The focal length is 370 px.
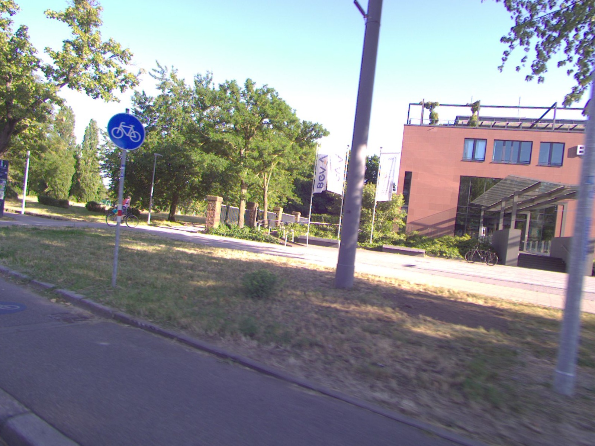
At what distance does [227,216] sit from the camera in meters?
24.6

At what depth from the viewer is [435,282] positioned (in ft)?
35.0

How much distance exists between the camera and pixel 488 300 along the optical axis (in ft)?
28.0

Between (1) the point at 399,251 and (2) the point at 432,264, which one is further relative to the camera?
(1) the point at 399,251

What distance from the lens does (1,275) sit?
7.24m

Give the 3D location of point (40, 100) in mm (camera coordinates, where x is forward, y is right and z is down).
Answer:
(19274, -12827, -5905)

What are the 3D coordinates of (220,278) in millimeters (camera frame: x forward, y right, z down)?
(8194, -1693, 1194)

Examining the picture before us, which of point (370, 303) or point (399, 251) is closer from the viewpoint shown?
point (370, 303)

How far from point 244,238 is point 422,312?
1533 centimetres

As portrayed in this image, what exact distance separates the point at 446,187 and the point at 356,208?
32.7 metres

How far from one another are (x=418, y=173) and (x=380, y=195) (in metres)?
16.9

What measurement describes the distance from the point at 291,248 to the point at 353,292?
1030cm

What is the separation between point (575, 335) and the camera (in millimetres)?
3424

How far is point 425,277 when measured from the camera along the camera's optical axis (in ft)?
39.3

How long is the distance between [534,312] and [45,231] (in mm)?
16614

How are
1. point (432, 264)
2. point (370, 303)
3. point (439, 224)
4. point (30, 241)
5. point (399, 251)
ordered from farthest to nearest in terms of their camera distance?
point (439, 224) > point (399, 251) > point (432, 264) > point (30, 241) > point (370, 303)

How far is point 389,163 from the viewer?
76.6 feet

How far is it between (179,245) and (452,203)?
3068 centimetres

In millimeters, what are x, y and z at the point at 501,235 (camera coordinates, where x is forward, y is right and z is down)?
(25521, 14650, 855)

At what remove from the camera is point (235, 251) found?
13.9 meters

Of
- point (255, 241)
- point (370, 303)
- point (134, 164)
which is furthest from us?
point (134, 164)

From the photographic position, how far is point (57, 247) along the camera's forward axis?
34.6 ft

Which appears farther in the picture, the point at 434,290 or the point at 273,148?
the point at 273,148
